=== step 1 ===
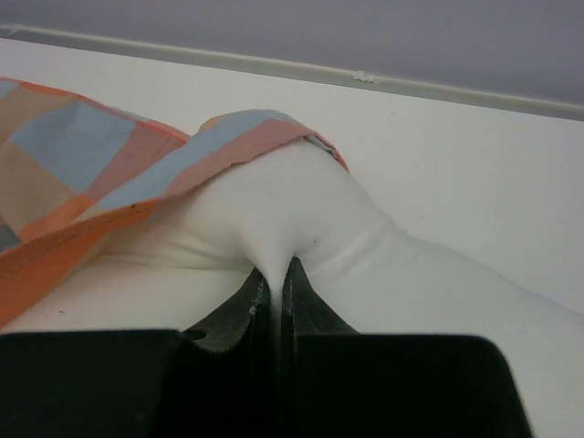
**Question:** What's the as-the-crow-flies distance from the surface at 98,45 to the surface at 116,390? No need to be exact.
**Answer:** 649 mm

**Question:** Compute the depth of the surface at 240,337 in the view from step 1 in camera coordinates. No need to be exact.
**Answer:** 73 mm

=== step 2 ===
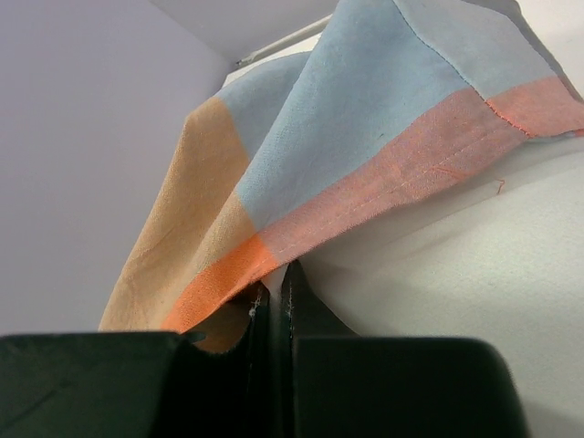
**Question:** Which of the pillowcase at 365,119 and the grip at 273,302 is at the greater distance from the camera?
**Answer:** The pillowcase

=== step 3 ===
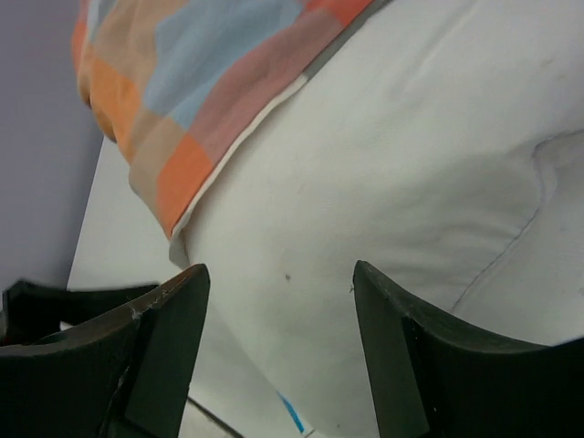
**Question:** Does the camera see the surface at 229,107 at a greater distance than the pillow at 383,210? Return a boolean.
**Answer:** True

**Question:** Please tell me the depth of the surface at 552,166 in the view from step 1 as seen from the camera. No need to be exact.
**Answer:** 425 mm

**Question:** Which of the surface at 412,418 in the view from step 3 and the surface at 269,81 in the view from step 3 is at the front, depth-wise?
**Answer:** The surface at 412,418 in the view from step 3

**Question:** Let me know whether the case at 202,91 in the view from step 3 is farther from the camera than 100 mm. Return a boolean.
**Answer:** True

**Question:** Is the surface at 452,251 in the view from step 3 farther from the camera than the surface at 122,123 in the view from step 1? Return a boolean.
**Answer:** False

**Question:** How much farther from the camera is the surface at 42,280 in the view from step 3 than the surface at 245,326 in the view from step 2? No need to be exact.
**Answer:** 652 mm

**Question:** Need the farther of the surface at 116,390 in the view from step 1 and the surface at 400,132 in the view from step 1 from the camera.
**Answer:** The surface at 400,132 in the view from step 1

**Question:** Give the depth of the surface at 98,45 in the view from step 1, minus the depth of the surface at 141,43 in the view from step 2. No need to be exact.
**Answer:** -163 mm

